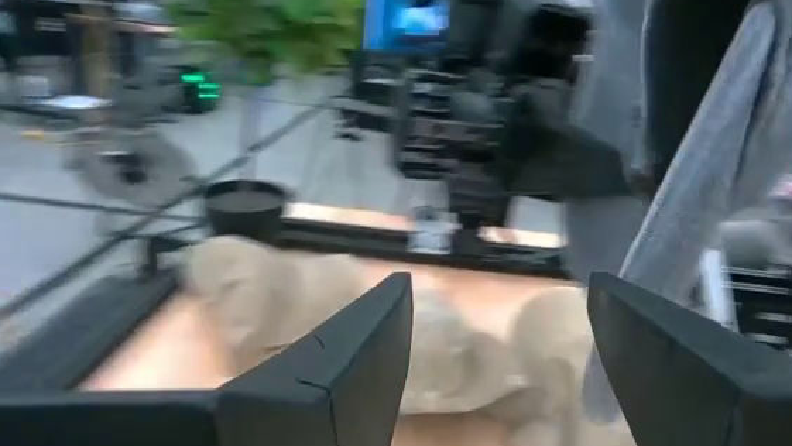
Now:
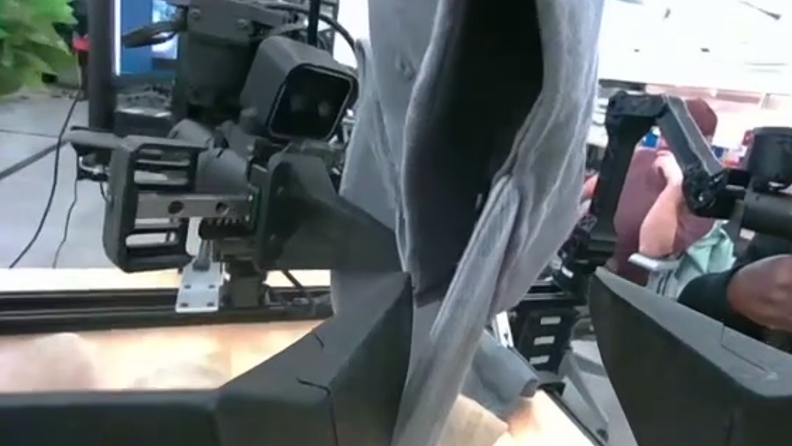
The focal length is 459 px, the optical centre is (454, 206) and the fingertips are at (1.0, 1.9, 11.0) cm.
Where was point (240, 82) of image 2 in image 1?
[488, 34]
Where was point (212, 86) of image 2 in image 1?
[467, 41]
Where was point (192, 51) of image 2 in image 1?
[456, 10]
